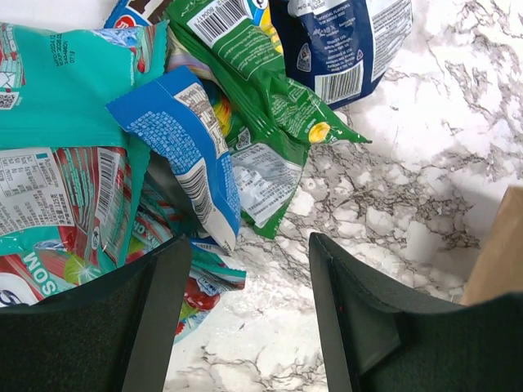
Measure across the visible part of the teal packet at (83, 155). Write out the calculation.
True size ≈ 12.6 cm
Opposite edges: (83, 30), (83, 265)
Apparent size = 265 - 30 = 235 px
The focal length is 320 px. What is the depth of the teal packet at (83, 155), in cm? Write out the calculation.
Distance = focal length * true size / apparent size = 320 * 12.6 / 235 = 17.2 cm
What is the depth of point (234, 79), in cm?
17.2
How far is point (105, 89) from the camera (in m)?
0.155
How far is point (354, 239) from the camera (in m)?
0.305
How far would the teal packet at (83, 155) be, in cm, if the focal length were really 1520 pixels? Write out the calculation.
Distance = focal length * true size / apparent size = 1520 * 12.6 / 235 = 81.5 cm
